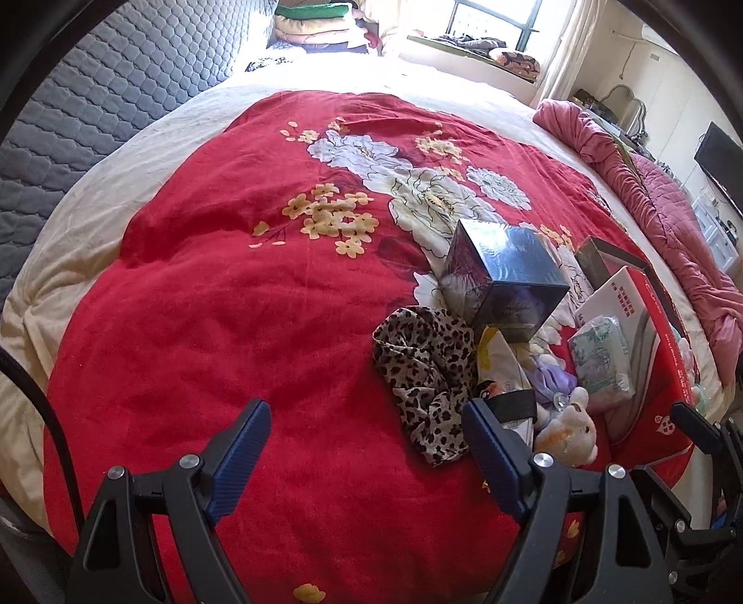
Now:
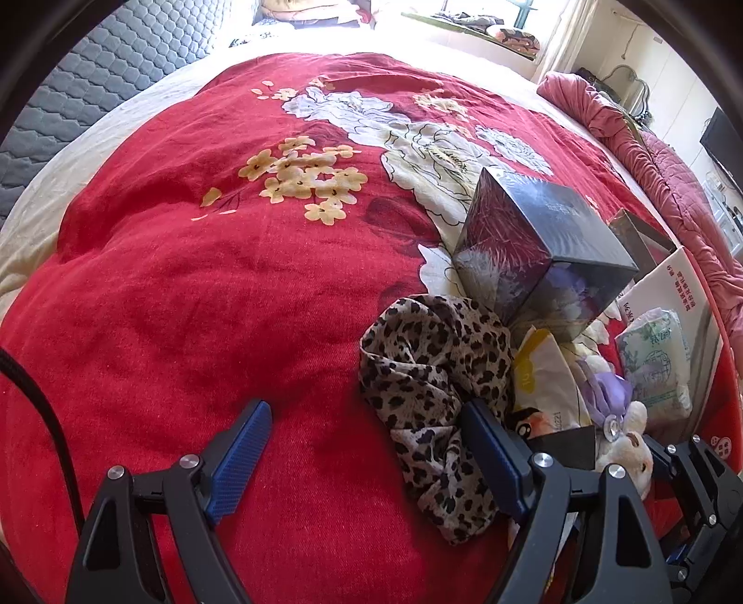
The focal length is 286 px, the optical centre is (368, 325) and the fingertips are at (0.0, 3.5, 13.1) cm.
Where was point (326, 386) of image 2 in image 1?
[353, 360]
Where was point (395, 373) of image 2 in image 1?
[393, 351]
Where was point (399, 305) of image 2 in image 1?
[398, 312]
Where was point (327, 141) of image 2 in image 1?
[347, 188]
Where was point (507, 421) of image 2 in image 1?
[474, 391]
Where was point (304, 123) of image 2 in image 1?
[328, 169]
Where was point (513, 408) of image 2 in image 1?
[477, 381]
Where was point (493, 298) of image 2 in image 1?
[463, 308]
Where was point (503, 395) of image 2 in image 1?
[468, 372]
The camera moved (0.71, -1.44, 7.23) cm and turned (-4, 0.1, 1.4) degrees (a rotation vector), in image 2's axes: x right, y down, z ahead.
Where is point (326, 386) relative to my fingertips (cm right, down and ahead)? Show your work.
Same point in image 1: (353, 360)
Lens distortion: small
With the camera's turn undone = (353, 360) rotated by (4, -0.1, -1.4) degrees = (353, 340)
Shift in y = 340 - 386 = -46 px
Pixels from centre = 340 - 325 = 15 px
Depth = (focal length * move down - pixels from centre * move ahead) / shift = (286 * (-1.44) - 15 * 7.23) / (-46) = (-411.84 - 108.45) / (-46) = -520.29 / (-46) = 11.3 cm
Right of the camera = (x - centre x) * depth / focal length = (326 - 368) * 11.3 / 286 = -1.7 cm
Down from the camera = (y - centre y) * depth / focal length = (386 - 325) * 11.3 / 286 = 2.4 cm
Offset = (right, down, depth) - fingertips = (-1.7, 2.4, 11.3) - (0.0, 3.5, 13.1) = (-1.7, -1.1, -1.8) cm
Is that point where the fingertips would close? maybe
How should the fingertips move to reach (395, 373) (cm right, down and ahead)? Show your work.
Same point in image 1: (393, 351)
Lens distortion: small
With the camera's turn undone = (393, 351) rotated by (4, -0.1, -1.4) degrees = (393, 330)
Shift in y = 330 - 373 = -43 px
Pixels from centre = 330 - 325 = 5 px
Depth = (focal length * move down - pixels from centre * move ahead) / shift = (286 * (-1.44) - 5 * 7.23) / (-43) = (-411.84 - 36.15) / (-43) = -447.99 / (-43) = 10.4 cm
Right of the camera = (x - centre x) * depth / focal length = (395 - 368) * 10.4 / 286 = 1.0 cm
Down from the camera = (y - centre y) * depth / focal length = (373 - 325) * 10.4 / 286 = 1.7 cm
Offset = (right, down, depth) - fingertips = (1.0, 1.7, 10.4) - (0.0, 3.5, 13.1) = (1.0, -1.8, -2.7) cm
Is that point where the fingertips would close? no
